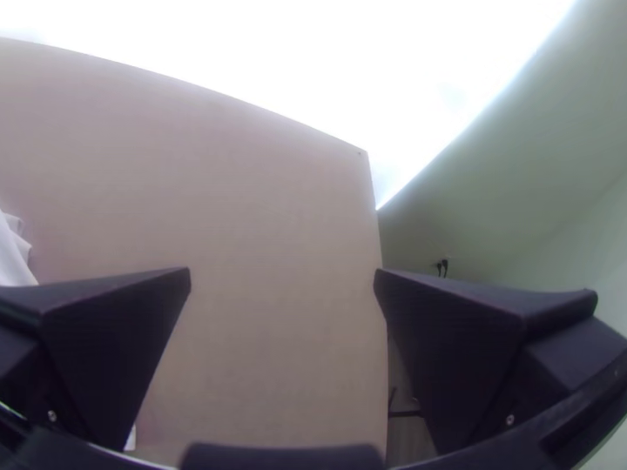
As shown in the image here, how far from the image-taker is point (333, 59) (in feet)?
1.997

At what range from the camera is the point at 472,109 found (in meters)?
0.679

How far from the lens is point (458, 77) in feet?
1.997

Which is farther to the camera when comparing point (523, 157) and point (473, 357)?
point (523, 157)

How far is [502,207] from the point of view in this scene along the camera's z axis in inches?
39.07

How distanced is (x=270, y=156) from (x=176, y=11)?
46.2 centimetres

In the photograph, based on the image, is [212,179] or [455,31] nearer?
[212,179]

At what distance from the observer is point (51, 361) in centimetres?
3.6

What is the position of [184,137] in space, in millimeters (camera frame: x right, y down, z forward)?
(-187, -139, 388)

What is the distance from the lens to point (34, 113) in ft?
0.879

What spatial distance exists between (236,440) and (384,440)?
18.9cm

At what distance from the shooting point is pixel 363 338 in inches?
14.71

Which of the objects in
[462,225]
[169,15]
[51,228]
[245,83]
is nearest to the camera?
[51,228]

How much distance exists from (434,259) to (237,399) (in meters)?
1.233

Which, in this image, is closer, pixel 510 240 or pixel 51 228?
pixel 51 228

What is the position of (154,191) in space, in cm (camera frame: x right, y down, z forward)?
(-19.5, -5.0, 32.9)

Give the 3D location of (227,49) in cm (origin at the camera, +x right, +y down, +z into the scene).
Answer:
(-19.7, -43.8, 58.8)

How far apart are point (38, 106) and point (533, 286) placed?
5.969ft

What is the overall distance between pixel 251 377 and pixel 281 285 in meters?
0.117

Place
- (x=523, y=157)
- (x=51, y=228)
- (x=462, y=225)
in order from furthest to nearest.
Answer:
(x=462, y=225)
(x=523, y=157)
(x=51, y=228)

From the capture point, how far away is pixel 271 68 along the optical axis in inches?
24.97

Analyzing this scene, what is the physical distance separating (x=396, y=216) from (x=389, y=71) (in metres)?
0.566

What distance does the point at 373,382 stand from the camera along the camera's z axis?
347 millimetres
